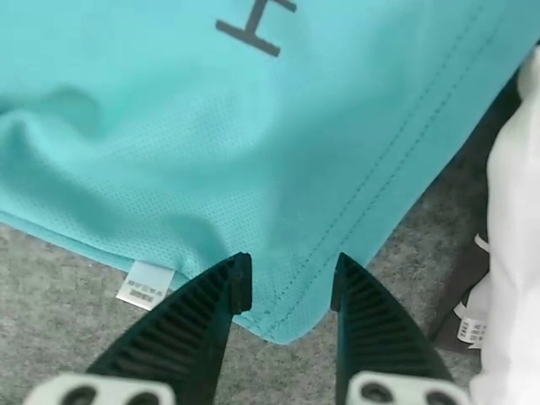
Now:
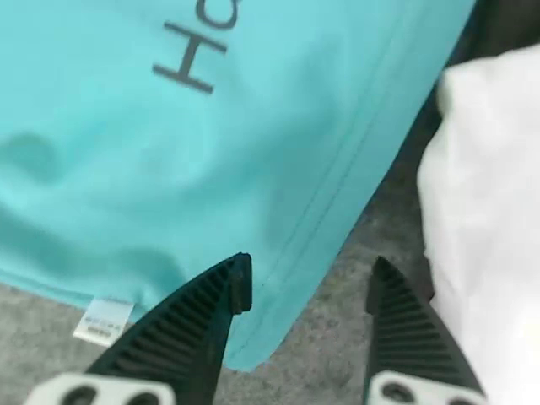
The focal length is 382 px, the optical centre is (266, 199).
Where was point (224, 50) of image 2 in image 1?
[293, 8]
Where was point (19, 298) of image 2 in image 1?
[55, 255]
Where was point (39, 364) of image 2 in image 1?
[71, 319]
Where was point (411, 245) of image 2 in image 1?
[462, 231]
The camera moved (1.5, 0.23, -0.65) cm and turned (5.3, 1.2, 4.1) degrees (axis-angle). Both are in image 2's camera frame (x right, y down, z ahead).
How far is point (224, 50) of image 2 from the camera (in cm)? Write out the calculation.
In image 1: (293, 8)
Lens distortion: small
Corrected for the turn = (293, 8) rotated by (-5.3, -1.2, -4.1) degrees = (272, 49)
Parallax in x = 272 - 224 = 48 px
Pixels from centre = 272 - 266 = 6 px
Depth = (focal length * move right - pixels from centre * move ahead) / parallax = (382 * 1.5 - 6 * (-0.65)) / 48 = (573 - (-3.9)) / 48 = 576.9 / 48 = 12.0 cm
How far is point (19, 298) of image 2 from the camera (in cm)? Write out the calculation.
In image 1: (55, 255)
Lens distortion: small
Corrected for the turn = (55, 255) rotated by (-5.3, -1.2, -4.1) degrees = (46, 308)
Parallax in x = 46 - 19 = 27 px
Pixels from centre = 46 - 266 = -220 px
Depth = (focal length * move right - pixels from centre * move ahead) / parallax = (382 * 1.5 - (-220) * (-0.65)) / 27 = (573 - 143) / 27 = 430 / 27 = 15.9 cm
